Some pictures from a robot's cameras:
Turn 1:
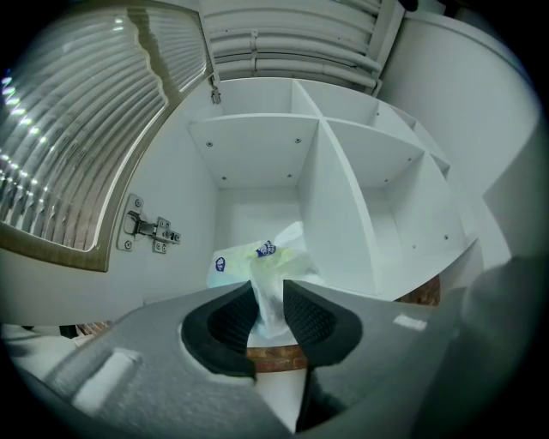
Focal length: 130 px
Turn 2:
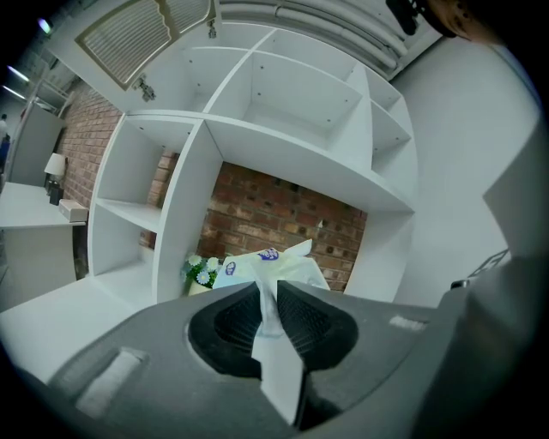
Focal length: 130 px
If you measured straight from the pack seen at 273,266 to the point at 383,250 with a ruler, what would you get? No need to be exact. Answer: Best guess: 55 cm.
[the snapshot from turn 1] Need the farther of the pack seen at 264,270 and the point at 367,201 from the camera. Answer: The point at 367,201, I'd say.
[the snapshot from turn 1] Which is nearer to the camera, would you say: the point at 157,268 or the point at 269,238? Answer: The point at 157,268, I think.
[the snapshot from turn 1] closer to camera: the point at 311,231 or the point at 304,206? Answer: The point at 311,231 is in front.
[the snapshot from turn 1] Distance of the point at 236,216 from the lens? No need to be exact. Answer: The camera is 39 cm from the point at 236,216.
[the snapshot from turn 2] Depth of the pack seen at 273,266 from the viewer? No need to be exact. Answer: I'd estimate 12 cm.
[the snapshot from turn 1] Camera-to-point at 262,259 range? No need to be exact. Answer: It's 12 cm away.
